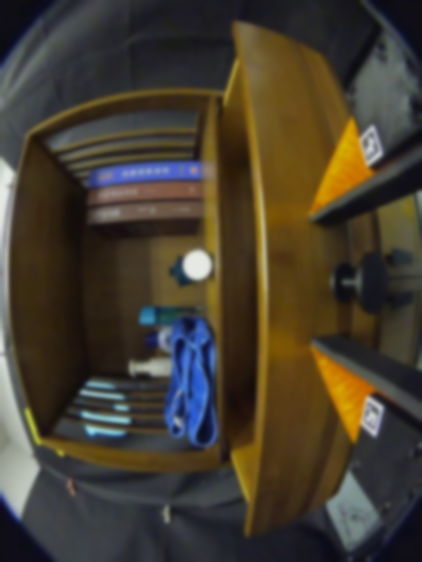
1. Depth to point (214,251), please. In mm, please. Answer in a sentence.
The depth is 280 mm.
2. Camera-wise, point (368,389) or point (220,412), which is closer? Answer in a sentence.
Point (368,389) is in front.
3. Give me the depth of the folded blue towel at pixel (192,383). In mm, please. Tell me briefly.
295 mm or so.
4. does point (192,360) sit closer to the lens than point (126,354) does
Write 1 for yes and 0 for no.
1
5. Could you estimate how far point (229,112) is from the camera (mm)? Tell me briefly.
Close to 256 mm.
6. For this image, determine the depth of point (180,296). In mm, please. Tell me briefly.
About 615 mm.
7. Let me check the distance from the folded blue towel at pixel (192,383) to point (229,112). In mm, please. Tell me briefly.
Best guess: 365 mm.
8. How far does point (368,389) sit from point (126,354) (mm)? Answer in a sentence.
It's about 645 mm.
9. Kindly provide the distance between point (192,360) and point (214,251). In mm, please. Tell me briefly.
Close to 146 mm.
